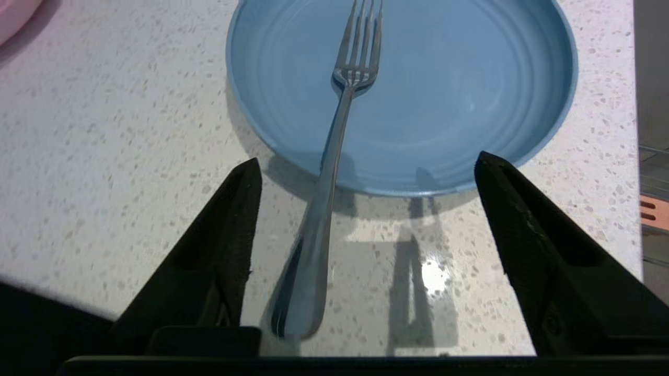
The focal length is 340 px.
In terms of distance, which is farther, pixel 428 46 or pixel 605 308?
pixel 428 46

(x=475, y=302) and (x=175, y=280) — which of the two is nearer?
(x=175, y=280)

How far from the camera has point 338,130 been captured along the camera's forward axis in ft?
0.577

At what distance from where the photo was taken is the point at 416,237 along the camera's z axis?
170mm

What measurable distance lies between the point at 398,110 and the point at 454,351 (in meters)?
0.125

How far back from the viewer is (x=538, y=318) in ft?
0.303

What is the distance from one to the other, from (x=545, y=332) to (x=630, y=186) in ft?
0.477

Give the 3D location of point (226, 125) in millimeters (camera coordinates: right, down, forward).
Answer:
(-62, -41, 205)

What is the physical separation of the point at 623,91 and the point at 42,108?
1.186ft

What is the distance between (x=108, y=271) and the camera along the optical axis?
0.175 m

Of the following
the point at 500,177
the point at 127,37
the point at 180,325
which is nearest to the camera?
the point at 180,325

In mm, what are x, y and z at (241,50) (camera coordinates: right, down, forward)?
(-50, -81, 192)

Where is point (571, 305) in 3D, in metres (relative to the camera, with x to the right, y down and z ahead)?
(0.057, 0.026, 0.078)

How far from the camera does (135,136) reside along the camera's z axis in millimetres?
204

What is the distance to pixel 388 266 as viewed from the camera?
0.542 feet

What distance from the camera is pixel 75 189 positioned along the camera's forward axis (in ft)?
0.632

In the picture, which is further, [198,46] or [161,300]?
[198,46]

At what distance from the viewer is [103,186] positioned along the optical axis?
0.633ft

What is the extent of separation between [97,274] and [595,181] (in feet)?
0.883

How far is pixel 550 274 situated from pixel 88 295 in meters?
0.200

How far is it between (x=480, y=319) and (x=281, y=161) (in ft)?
0.428

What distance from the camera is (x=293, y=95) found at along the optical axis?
0.190 m

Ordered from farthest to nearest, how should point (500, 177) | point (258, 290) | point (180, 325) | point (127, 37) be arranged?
point (127, 37), point (258, 290), point (500, 177), point (180, 325)
